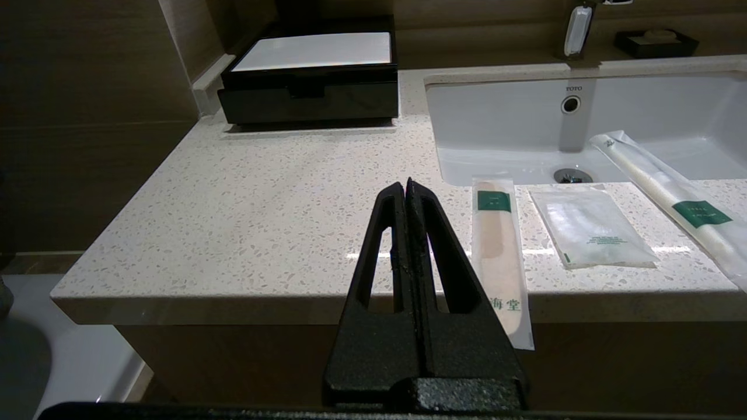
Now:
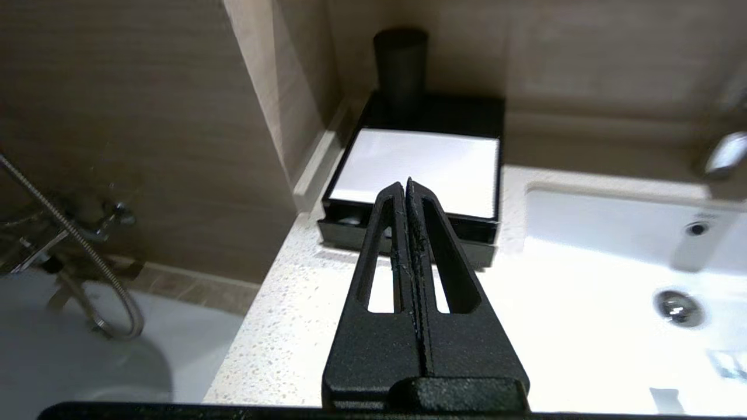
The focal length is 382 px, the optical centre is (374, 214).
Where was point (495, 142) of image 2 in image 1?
[387, 33]
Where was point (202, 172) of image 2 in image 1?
[85, 79]
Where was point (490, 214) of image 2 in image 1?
[388, 61]
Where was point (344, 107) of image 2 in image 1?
[244, 42]
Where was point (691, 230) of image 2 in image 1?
[566, 106]
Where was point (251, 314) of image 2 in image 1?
[145, 186]
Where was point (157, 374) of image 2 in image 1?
[29, 343]
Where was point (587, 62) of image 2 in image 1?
out of view
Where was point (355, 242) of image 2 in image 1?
[261, 116]
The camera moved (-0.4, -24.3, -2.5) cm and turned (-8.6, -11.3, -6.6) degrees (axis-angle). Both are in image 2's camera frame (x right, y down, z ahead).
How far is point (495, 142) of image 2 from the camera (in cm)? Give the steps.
In image 1: (387, 33)
Lens distortion: small
Without the rotation = (387, 33) rotated by (8.6, 11.3, 6.6) degrees = (496, -43)
Parallax in y = -43 - 142 = -185 px
Pixels from centre = -43 - 214 = -257 px
Depth = (focal length * move down - pixels from centre * move ahead) / parallax = (382 * (-24.3) - (-257) * (-2.5)) / (-185) = (-9282.6 - 642.5) / (-185) = -9925.1 / (-185) = 53.6 cm
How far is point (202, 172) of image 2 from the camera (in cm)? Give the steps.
In image 1: (85, 79)
Lens distortion: small
Without the rotation = (85, 79) rotated by (8.6, 11.3, 6.6) degrees = (193, 3)
Parallax in y = 3 - 172 = -169 px
Pixels from centre = 3 - 214 = -211 px
Depth = (focal length * move down - pixels from centre * move ahead) / parallax = (382 * (-24.3) - (-211) * (-2.5)) / (-169) = (-9282.6 - 527.5) / (-169) = -9810.1 / (-169) = 58.0 cm
